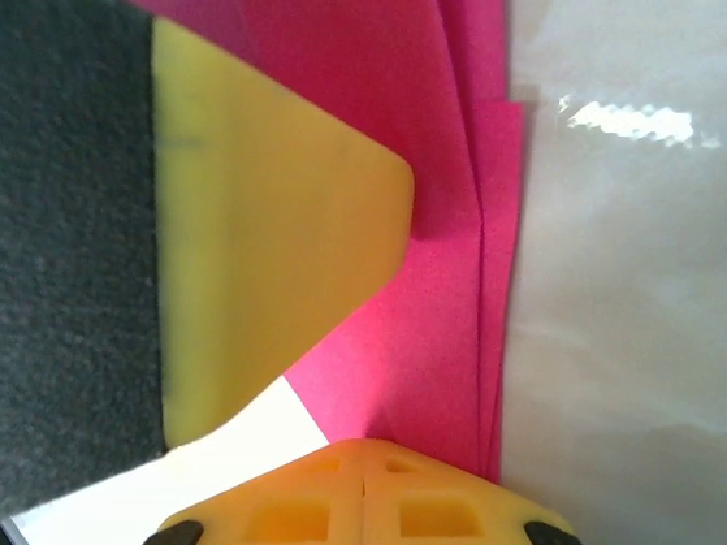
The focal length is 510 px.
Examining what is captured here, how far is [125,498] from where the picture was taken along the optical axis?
180 mm

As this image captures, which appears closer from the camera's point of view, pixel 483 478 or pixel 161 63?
pixel 161 63

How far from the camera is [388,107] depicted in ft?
0.242

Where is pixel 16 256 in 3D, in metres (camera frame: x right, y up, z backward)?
(-0.019, 0.001, -0.028)

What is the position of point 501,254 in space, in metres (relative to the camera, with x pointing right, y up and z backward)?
(0.018, 0.002, -0.068)

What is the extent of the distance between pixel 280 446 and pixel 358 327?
1.61 inches

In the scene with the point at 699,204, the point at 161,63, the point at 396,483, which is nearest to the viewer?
the point at 161,63

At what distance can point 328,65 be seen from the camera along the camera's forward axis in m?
0.079

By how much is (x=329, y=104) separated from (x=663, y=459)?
0.067m

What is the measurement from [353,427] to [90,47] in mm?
80

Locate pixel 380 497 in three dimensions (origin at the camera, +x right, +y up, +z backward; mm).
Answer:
(2, -30, -69)

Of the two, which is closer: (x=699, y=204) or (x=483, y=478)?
(x=699, y=204)

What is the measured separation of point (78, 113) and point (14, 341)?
0.54 inches

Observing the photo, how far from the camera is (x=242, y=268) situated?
3.9 cm

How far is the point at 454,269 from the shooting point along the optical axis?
0.240 feet

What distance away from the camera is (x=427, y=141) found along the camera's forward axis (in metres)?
0.071

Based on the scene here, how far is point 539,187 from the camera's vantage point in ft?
0.205

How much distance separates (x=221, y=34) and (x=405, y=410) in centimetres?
7.4

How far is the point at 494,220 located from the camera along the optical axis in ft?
0.220

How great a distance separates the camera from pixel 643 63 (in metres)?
0.053

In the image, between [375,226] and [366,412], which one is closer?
[375,226]

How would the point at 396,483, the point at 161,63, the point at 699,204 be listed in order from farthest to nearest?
the point at 396,483, the point at 699,204, the point at 161,63

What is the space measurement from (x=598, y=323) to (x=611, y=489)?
2.3 cm
